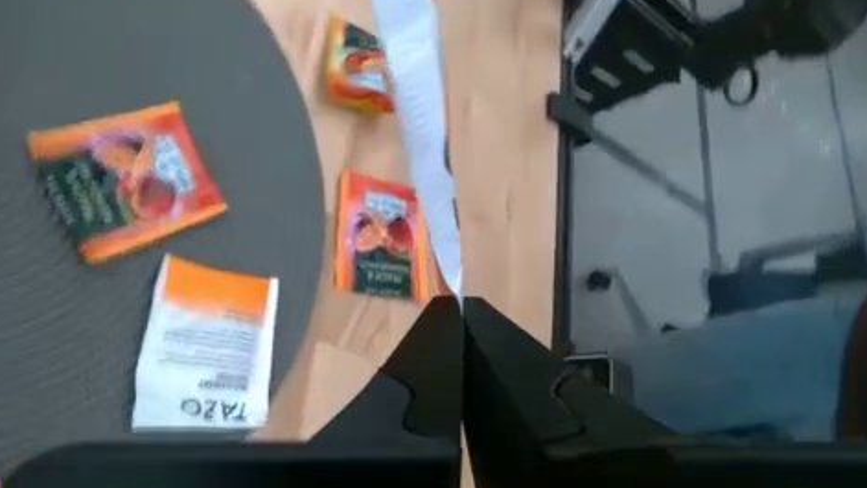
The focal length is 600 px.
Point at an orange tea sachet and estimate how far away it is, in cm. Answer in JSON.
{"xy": [129, 185], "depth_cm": 29.3}
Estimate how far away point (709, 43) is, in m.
0.710
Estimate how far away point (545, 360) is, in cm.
7.7
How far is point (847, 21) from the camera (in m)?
0.592
